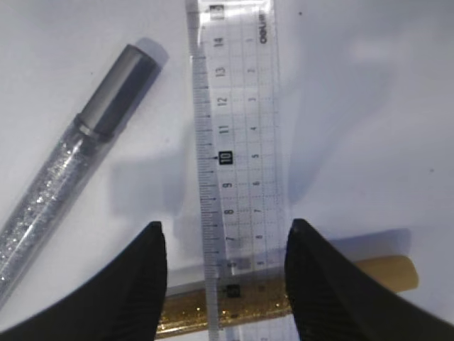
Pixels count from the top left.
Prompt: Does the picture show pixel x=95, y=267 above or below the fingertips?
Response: below

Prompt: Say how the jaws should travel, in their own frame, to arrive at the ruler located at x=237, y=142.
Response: right by 0.2 in, up by 1.0 in and forward by 0.8 in

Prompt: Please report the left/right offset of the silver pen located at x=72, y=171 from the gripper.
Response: left by 2.0 in

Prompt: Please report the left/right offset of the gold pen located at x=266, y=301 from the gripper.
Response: right by 0.6 in

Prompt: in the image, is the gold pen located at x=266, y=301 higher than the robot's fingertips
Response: no

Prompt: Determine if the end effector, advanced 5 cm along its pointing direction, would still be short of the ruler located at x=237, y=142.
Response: no

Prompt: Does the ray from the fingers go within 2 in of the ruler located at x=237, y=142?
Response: yes

